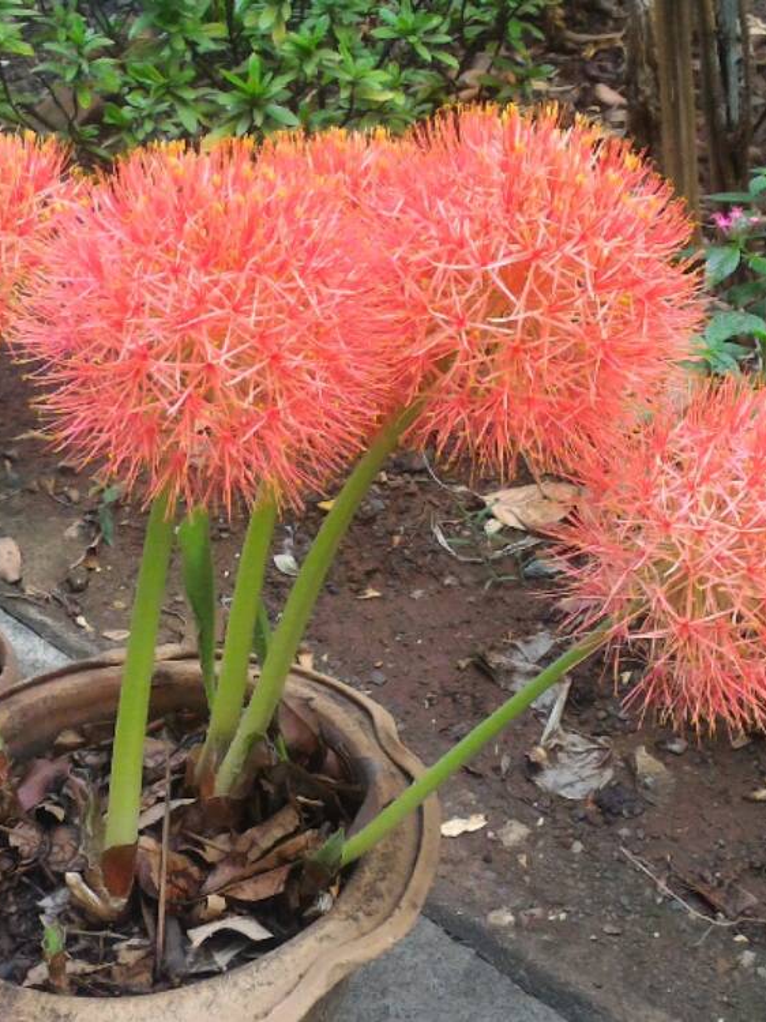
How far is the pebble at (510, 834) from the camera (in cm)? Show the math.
Edge pixels: (524, 824), (502, 845)
Physical span: about 3.7 cm
Span in the image = sqrt((524 - 502)^2 + (845 - 824)^2) = 30 px
Focal length: about 1180 px
Distance from the camera = focal length * physical span / span in the image = 1180 * 3.7 / 30 = 145.5 cm
